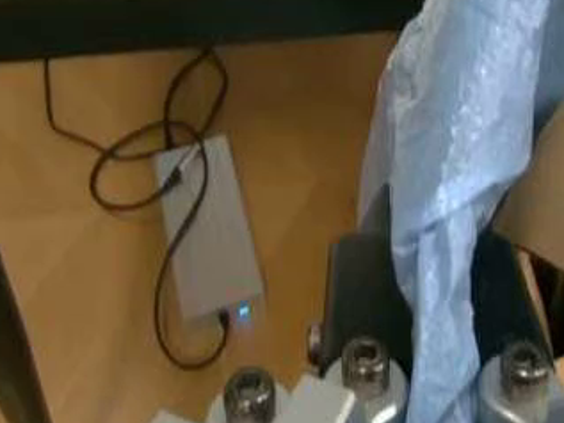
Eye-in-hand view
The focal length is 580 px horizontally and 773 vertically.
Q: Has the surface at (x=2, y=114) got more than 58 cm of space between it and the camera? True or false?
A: True
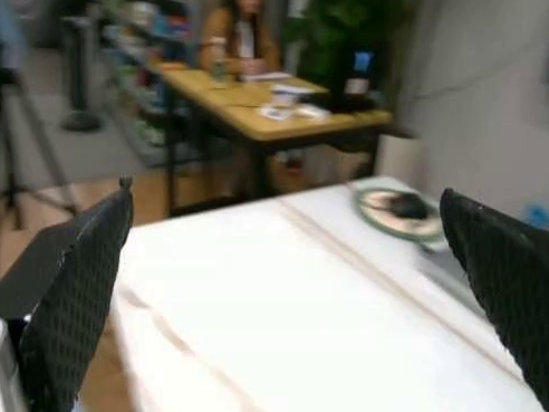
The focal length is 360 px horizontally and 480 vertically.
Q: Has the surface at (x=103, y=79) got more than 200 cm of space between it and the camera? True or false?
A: True
